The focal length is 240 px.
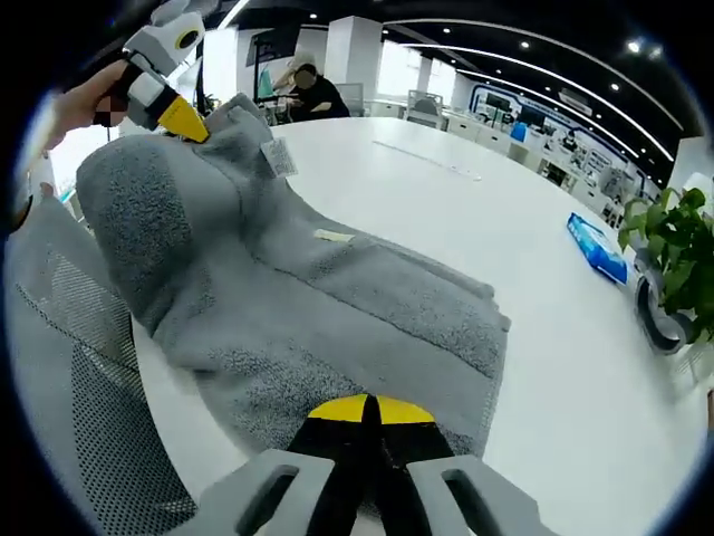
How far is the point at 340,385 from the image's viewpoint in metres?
0.110

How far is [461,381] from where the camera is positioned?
0.377 feet

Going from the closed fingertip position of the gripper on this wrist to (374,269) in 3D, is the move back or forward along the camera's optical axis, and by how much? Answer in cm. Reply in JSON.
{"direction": "forward", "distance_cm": 4.3}

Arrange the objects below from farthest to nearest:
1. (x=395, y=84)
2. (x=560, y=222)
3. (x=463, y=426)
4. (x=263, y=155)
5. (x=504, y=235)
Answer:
(x=395, y=84) → (x=560, y=222) → (x=504, y=235) → (x=263, y=155) → (x=463, y=426)

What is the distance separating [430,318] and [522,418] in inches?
3.94

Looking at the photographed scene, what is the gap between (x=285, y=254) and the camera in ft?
0.575

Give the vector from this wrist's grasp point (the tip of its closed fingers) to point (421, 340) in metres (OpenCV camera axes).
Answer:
(0.020, -0.023, 0.004)

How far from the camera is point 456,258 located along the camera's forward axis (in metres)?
0.223

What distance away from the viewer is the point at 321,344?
0.125m

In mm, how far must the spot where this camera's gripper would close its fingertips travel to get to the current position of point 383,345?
21

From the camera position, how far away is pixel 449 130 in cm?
221.7

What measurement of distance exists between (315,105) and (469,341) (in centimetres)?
228.9

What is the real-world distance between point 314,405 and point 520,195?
55.2 centimetres

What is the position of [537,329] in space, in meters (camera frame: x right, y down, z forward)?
(0.152, 0.041, 0.169)

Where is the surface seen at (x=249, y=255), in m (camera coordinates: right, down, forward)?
(-0.094, -0.023, 0.169)

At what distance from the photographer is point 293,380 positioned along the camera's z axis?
0.107 meters

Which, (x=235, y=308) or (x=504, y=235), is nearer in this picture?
(x=235, y=308)

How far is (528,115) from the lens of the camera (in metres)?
3.385

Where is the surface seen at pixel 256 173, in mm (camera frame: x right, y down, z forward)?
(-89, -89, 159)

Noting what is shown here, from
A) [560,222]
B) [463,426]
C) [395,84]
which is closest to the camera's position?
[463,426]

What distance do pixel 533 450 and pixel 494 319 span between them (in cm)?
10.2

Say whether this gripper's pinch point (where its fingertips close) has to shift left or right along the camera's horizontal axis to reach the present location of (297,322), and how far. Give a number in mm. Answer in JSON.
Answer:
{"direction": "left", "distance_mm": 53}

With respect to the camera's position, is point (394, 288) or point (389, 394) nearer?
point (389, 394)

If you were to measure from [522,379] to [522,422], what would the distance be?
1.36 inches

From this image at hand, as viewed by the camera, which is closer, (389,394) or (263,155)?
(389,394)

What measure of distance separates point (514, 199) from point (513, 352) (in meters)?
0.383

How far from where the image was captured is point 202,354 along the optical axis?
0.107 m
